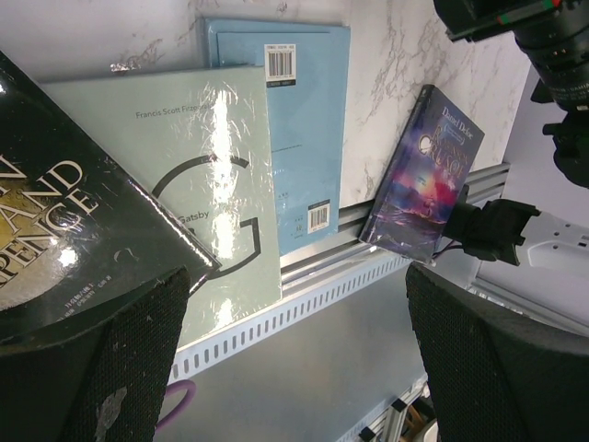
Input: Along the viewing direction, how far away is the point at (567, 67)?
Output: 24.3 cm.
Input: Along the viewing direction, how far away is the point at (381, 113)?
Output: 42.6 cm.
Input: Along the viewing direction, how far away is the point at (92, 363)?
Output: 7.9 cm.
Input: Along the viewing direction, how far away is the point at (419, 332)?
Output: 12.9 cm.
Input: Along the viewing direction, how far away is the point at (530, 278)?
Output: 79.3 cm.
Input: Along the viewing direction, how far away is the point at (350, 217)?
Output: 45.7 cm.
